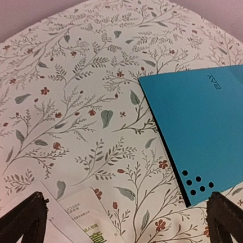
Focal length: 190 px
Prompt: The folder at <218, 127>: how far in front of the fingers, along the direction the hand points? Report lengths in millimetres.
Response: 189 millimetres.

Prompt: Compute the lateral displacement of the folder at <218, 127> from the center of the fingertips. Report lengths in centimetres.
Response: Right: 15.0 centimetres.

